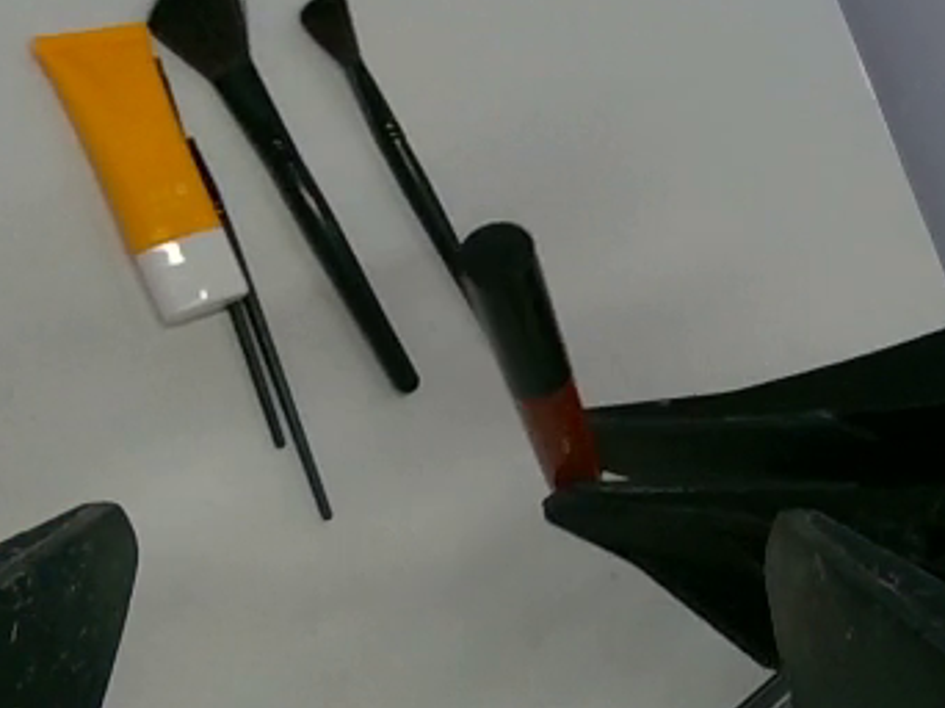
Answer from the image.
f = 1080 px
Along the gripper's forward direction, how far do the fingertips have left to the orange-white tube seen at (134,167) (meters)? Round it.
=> 0.24 m.
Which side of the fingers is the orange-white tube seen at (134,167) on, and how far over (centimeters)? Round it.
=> It's 13 cm left.
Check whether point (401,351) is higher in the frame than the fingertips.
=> Yes.
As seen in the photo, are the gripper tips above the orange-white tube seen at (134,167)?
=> No.
